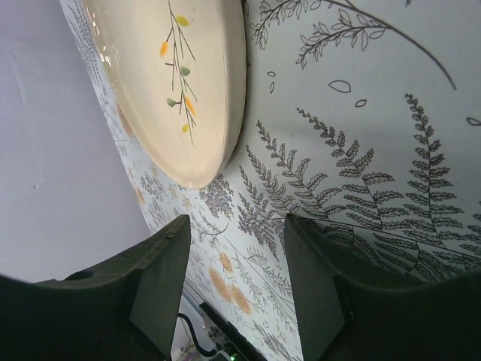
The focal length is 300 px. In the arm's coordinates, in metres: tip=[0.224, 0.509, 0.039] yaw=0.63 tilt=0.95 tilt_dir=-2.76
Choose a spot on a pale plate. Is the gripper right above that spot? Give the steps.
Pale plate: at (173, 56)
Spot straight below the gripper: (272, 203)
Error right in the image: about -0.081 m
Error up in the image: about 0.060 m
Image right, in the arm's axes = (cos(yaw), sin(yaw)) = (cos(0.63), sin(0.63)) = (0.808, 0.589)
Image up, in the arm's axes = (-sin(yaw), cos(yaw)) = (-0.589, 0.808)
Move = error right * image right + error up * image up = -0.081 * (0.808, 0.589) + 0.060 * (-0.589, 0.808) = (-0.101, 0.001) m
Target = tip + move = (0.224, 0.509) + (-0.101, 0.001) = (0.123, 0.510) m
Distance to move = sqrt((-0.101)^2 + 0.001^2) = 0.101 m
Lined up (within 0.02 m)? 0.101 >= 0.02, so no
